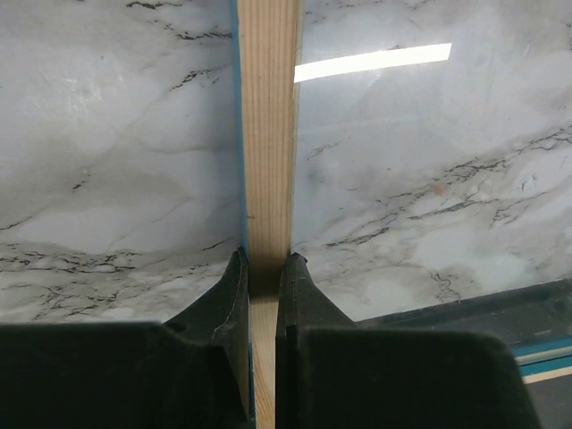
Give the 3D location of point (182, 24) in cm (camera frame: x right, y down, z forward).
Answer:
(-2.9, -5.3, 9.5)

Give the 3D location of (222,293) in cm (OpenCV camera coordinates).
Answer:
(-1.8, 2.1, 9.7)

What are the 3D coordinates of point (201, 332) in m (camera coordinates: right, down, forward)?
(-0.017, 0.023, 0.070)

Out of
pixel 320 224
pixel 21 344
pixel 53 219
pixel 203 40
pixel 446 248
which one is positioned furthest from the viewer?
pixel 446 248

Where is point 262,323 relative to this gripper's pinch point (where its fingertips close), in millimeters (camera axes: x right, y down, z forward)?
(-5, 28, 7)

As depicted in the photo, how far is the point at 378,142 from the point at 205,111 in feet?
0.213

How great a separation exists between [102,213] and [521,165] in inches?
7.03

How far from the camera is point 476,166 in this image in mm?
153

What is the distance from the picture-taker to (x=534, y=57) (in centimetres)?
12.6

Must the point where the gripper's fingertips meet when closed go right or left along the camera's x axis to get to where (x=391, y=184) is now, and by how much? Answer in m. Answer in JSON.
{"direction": "right", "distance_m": 0.050}

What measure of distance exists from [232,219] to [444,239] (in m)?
0.110

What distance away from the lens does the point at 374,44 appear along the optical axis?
0.110 meters

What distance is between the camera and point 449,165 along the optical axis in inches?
5.86

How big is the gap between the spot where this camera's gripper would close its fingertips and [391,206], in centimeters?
5.8

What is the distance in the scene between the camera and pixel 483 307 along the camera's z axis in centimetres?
23.3

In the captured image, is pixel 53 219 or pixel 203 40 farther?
pixel 53 219

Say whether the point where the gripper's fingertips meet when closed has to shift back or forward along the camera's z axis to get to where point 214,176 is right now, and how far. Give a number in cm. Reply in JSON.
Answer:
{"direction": "back", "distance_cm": 2.3}

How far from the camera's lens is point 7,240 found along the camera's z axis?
0.123 m

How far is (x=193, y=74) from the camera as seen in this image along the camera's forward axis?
0.340ft

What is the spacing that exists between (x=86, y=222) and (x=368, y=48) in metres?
0.115

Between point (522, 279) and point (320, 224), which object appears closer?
point (320, 224)

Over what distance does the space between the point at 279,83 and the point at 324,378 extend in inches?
3.58

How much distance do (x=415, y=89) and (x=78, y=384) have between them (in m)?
0.128

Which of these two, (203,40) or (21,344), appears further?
(203,40)

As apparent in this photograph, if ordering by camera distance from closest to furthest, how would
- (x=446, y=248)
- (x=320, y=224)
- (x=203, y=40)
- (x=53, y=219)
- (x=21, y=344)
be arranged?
(x=21, y=344), (x=203, y=40), (x=53, y=219), (x=320, y=224), (x=446, y=248)

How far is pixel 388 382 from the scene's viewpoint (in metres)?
0.031

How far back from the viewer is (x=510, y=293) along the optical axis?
231 millimetres
